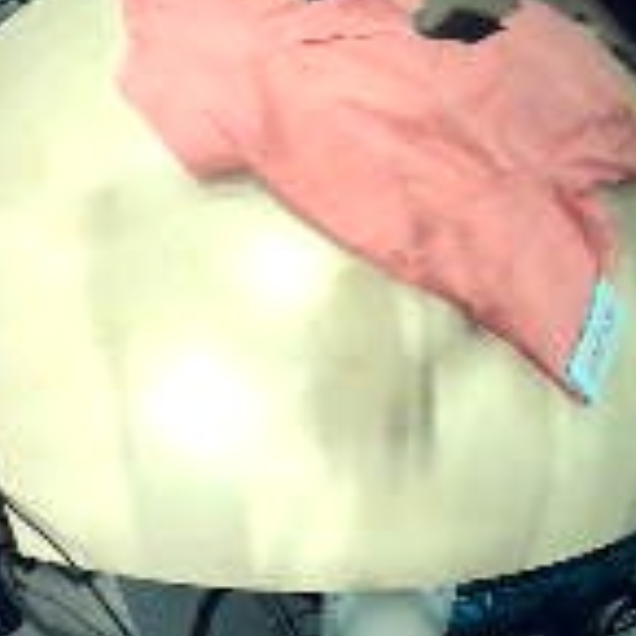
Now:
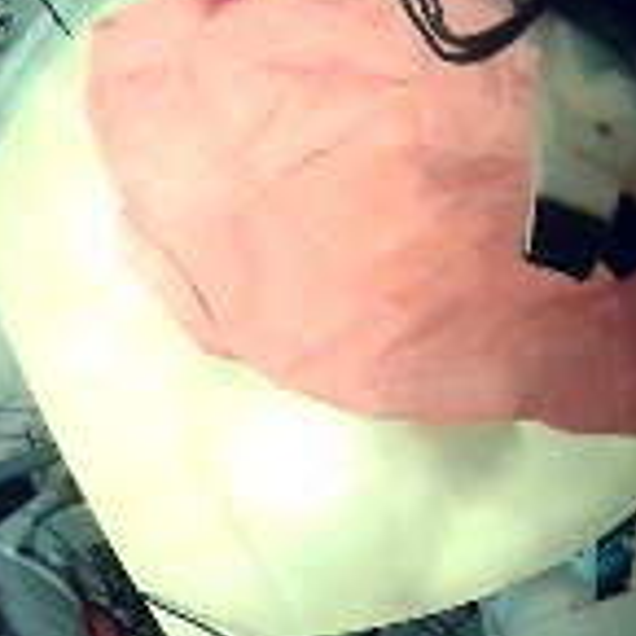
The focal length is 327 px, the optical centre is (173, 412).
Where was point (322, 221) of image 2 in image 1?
[295, 164]
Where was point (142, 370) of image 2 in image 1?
[64, 258]
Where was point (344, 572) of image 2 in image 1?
[200, 522]
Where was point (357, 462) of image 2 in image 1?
[244, 415]
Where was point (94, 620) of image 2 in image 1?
out of view
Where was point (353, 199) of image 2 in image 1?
[334, 157]
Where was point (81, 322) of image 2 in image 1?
[22, 193]
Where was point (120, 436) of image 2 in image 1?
[21, 322]
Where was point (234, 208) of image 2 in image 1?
[213, 119]
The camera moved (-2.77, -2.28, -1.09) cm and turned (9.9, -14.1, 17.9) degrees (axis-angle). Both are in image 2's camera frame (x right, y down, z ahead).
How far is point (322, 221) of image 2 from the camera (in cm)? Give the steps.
Same point in image 1: (295, 164)
Lens distortion: too large to triangulate
Estimated depth ≈ 18.9 cm
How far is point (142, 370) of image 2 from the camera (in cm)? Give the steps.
Same point in image 1: (64, 258)
Lens distortion: too large to triangulate
Estimated depth ≈ 32.4 cm
